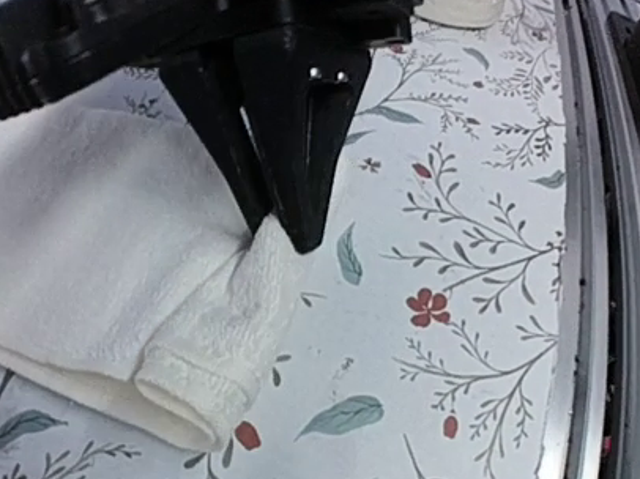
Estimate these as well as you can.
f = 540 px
Question: What distance separates point (x=130, y=186) from the camera, in m? Leave out the unit.
Answer: 0.214

Question: If you stretched a string from point (x=317, y=41) straight to point (x=483, y=2), how long would it be, in m? Leave out the unit.
Answer: 0.249

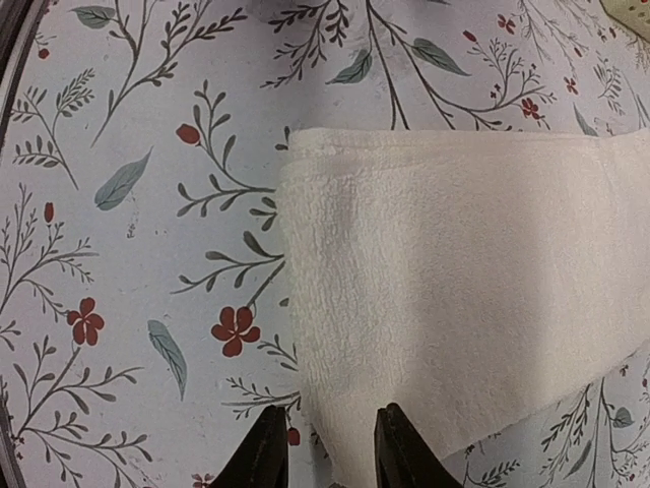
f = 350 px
Question: What distance separates point (x=437, y=35) from the camera, in m? Leave out the unit.
Answer: 0.147

Question: If you stretched a string from point (x=590, y=143) straight to point (x=91, y=301), how long would it be, in m? Leave out the unit.
Answer: 0.258

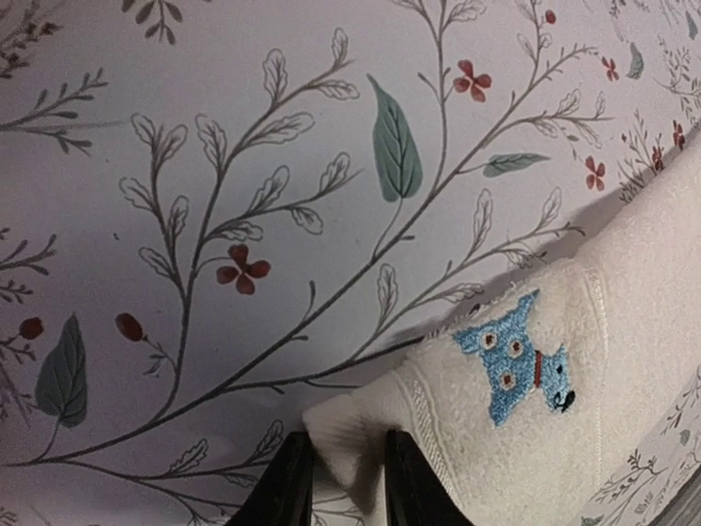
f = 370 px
Question: What distance separates point (x=495, y=414) from the camera, in m? Leave out the unit.
Answer: 0.104

Question: If you stretched a string from point (x=628, y=36) straight to point (x=259, y=445), how long would it be, in m? Leave out the unit.
Answer: 0.231

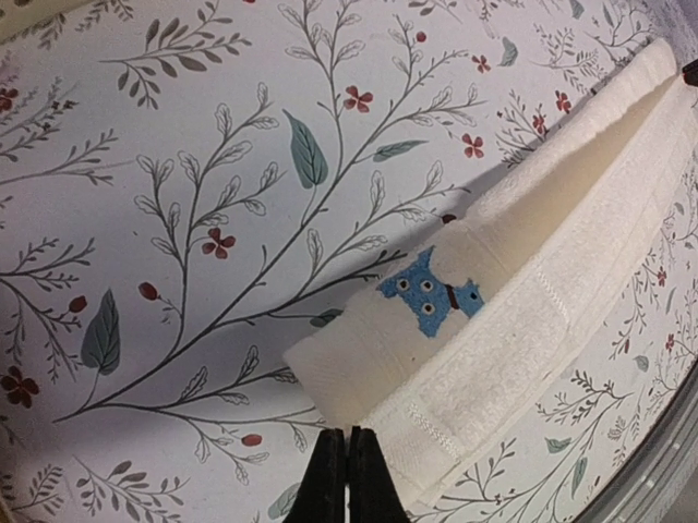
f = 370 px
Question: What distance separates point (x=608, y=21) from the camera, in m? Leave out the unit.
Answer: 0.236

Question: If you stretched a string from point (x=586, y=345) straight to point (x=127, y=171), how long would it be, in m? Leave out the unit.
Answer: 0.259

